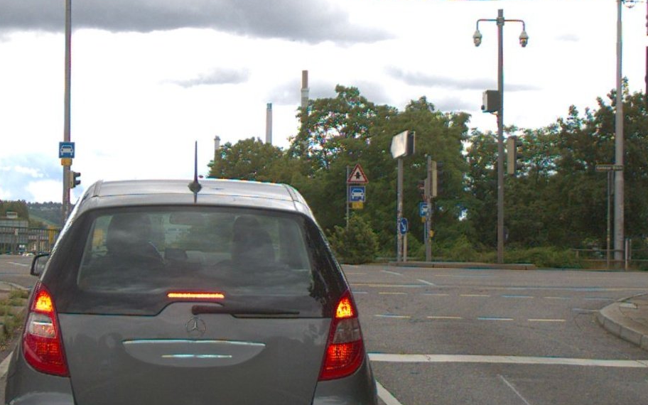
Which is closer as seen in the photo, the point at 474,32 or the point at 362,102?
the point at 474,32

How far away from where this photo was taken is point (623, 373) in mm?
10864

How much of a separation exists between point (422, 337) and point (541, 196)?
4781 cm

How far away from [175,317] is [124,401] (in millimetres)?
420

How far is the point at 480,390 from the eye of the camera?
946cm

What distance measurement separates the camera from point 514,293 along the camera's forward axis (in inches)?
790

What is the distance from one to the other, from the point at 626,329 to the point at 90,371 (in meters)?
10.1

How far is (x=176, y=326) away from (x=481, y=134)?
54.5 m

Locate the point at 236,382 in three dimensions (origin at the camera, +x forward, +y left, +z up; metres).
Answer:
(5.06, 0.39, -0.76)

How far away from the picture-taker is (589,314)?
16658 millimetres

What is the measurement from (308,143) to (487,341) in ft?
207

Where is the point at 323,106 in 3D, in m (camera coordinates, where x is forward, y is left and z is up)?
(76.20, 0.05, 6.05)

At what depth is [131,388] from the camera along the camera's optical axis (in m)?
5.00

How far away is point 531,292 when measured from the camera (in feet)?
68.3

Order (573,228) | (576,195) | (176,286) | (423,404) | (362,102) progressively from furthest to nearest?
(362,102), (573,228), (576,195), (423,404), (176,286)

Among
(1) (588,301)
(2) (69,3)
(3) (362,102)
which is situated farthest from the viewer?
(3) (362,102)

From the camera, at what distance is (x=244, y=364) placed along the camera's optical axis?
5086 mm

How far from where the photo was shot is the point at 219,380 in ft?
16.6

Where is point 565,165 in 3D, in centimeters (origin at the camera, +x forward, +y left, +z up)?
(5345, -1092, 163)

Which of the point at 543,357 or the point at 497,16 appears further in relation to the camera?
the point at 497,16

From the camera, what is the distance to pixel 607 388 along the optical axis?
992cm

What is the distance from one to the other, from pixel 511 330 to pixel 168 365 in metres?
9.62
